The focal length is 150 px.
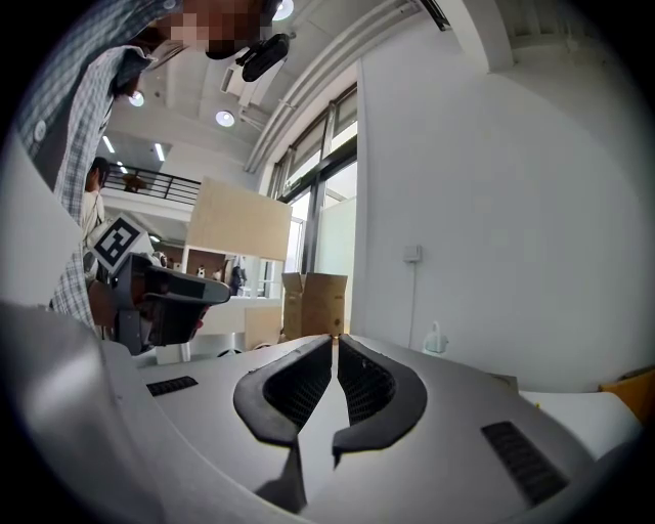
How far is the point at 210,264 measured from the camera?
378.1 centimetres

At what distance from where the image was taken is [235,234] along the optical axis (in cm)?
128.3

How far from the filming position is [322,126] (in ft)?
8.336

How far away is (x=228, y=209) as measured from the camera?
48.49 inches

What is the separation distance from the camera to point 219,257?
396.7 centimetres

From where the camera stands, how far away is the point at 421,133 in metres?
0.689

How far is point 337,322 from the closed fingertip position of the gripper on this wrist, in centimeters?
95.3

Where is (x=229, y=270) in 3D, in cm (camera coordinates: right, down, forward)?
(-251.8, 24.5, 332.5)

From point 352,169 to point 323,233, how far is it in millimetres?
857

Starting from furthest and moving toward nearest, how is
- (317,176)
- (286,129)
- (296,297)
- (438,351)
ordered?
(286,129) > (317,176) > (296,297) > (438,351)

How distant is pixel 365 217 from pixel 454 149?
0.627 metres

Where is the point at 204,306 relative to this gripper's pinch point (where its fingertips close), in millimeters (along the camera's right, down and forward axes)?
(-155, 4, 49)

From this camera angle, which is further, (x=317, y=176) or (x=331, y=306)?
(x=317, y=176)

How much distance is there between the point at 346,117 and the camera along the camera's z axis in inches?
77.05

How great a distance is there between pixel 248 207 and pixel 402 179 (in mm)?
1367

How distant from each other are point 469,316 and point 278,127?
4.971 metres

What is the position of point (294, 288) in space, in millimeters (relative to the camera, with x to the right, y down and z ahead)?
(-234, 163, 891)

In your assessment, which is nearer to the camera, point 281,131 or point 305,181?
point 305,181

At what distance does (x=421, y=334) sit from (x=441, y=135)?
103.3cm

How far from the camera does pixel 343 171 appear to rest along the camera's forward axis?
181.1 cm

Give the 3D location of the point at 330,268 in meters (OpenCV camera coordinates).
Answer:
(-0.038, 0.087, 1.662)

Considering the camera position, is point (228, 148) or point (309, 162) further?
point (228, 148)

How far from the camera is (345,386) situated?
3.57 inches

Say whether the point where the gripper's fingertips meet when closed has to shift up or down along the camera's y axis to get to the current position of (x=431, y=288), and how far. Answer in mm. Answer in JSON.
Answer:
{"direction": "down", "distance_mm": 69}

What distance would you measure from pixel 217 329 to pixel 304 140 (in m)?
4.050

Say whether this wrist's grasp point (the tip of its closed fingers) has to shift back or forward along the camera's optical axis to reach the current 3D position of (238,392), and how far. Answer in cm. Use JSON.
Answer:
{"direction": "back", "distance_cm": 6.1}

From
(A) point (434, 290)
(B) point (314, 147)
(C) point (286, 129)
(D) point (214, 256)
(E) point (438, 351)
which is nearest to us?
(E) point (438, 351)
